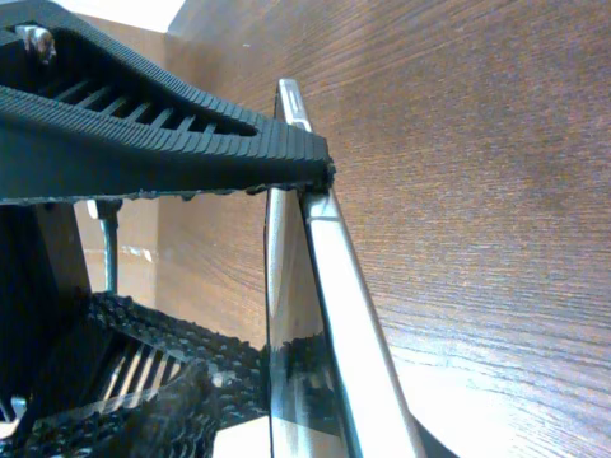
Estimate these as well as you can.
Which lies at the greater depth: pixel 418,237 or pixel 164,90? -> pixel 418,237
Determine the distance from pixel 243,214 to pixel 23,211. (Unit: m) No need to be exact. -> 0.32
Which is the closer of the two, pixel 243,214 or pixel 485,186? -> pixel 485,186
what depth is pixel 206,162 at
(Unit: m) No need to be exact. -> 0.07
